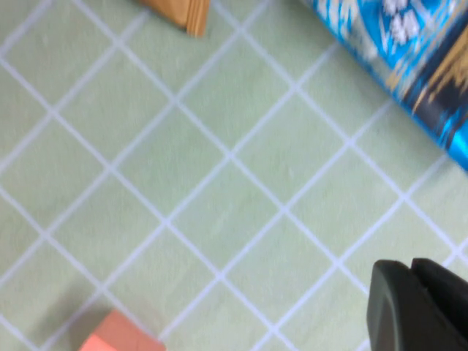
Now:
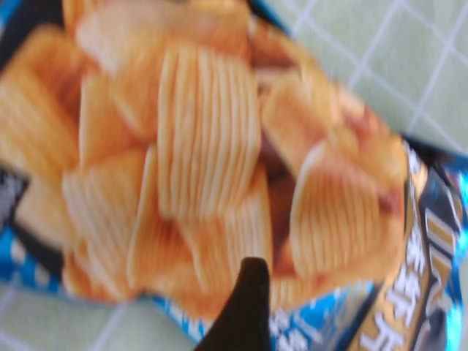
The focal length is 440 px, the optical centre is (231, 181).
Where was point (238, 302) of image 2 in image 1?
on the gripper
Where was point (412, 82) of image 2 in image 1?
out of view
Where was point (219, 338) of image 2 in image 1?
on the gripper
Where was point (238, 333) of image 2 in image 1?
on the gripper
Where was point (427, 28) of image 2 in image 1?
out of view
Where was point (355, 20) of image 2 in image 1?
out of view
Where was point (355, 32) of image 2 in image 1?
out of view
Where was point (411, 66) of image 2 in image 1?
out of view
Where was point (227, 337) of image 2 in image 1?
on the gripper
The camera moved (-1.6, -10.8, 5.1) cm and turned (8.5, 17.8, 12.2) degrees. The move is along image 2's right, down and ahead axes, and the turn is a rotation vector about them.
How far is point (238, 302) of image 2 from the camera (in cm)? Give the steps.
In image 1: it moves with the camera, so can't triangulate
Depth by eye ≈ 8.8 cm
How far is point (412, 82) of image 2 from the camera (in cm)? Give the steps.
In image 1: out of view, so can't triangulate
Depth by eye ≈ 26.0 cm
